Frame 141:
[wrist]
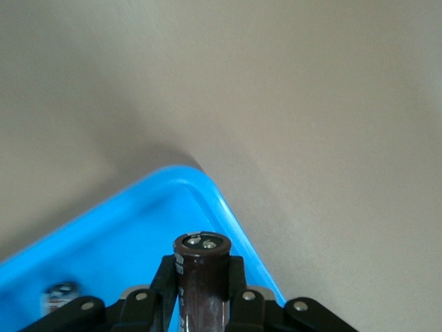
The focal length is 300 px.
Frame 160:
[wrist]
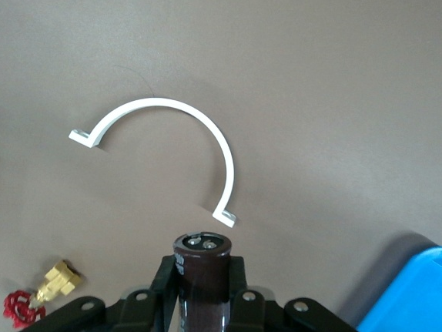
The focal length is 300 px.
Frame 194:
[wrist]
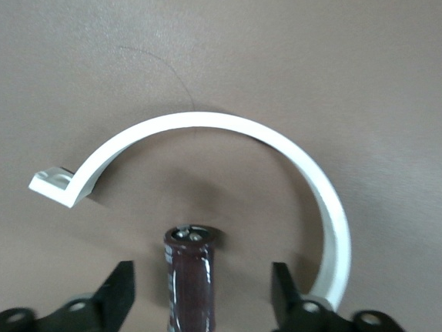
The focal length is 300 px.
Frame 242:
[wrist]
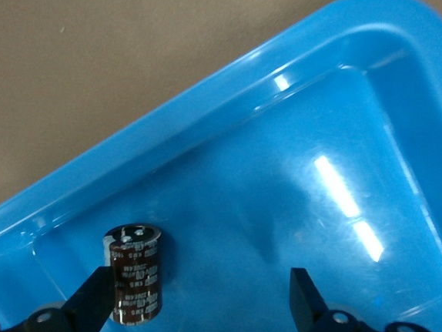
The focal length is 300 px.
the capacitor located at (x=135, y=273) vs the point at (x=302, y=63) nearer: The point at (x=302, y=63).
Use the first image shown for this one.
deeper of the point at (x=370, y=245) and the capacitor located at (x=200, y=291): The point at (x=370, y=245).
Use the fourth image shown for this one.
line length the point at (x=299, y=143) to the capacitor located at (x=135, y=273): 107 millimetres.
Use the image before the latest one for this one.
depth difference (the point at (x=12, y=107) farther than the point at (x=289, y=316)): 64 millimetres.
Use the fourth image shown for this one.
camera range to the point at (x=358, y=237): 163 millimetres.
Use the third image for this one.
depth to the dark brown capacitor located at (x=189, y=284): 165 millimetres.
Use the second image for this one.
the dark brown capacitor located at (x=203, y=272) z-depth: 144 millimetres.
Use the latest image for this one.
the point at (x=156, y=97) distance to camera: 159 millimetres.
